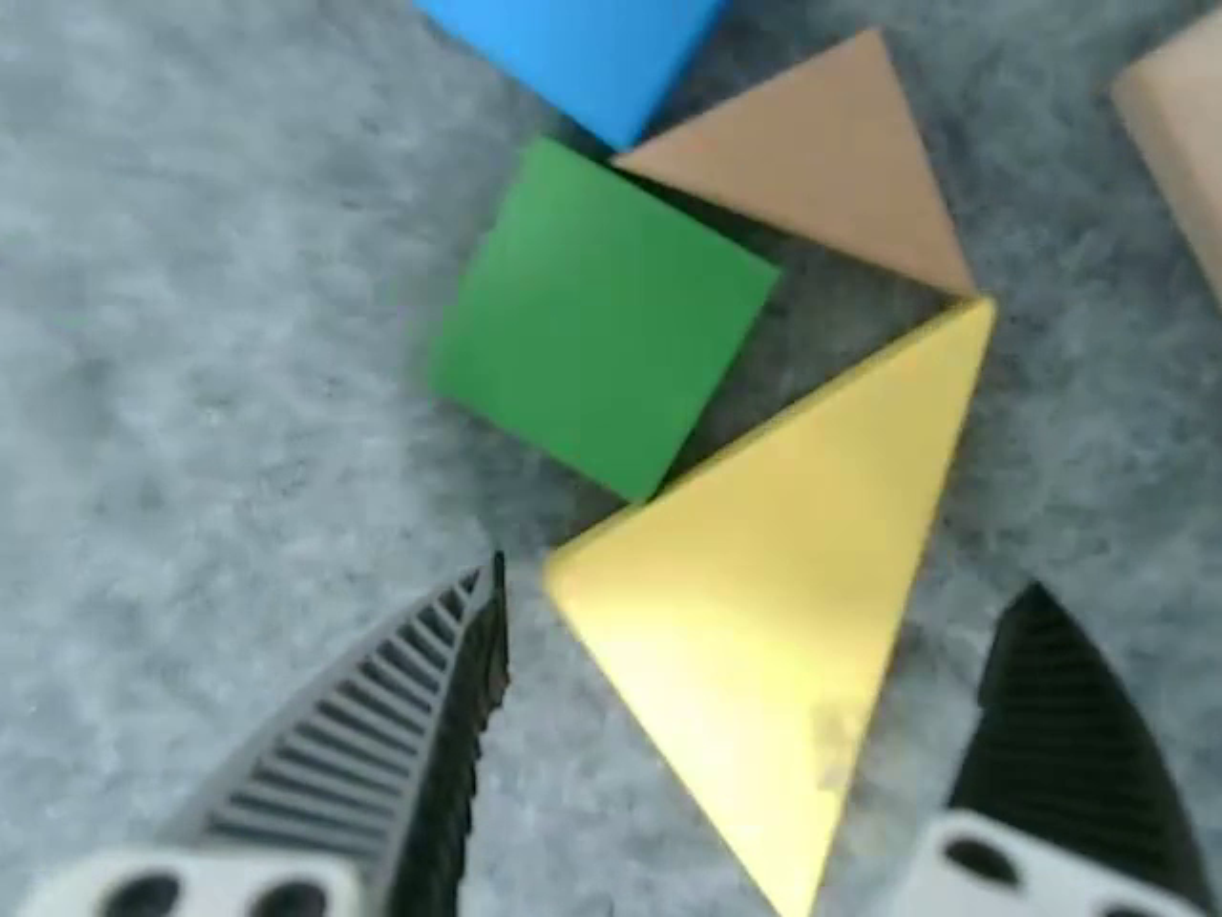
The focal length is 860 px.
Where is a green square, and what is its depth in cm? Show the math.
Location: (602, 316)
Endpoints: (522, 438), (661, 199)
Size in pixels = sqrt((661 - 522)^2 + (438 - 199)^2) = 276 px
Real size: about 3.5 cm
Distance from the camera = focal length * real size / size in pixels = 860 * 3.5 / 276 = 10.9 cm
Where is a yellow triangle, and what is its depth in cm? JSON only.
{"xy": [783, 633], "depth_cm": 11.7}
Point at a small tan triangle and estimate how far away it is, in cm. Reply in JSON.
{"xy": [821, 172], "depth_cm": 10.4}
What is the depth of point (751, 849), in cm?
12.5
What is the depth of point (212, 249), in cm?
12.3
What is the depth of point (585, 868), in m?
0.14
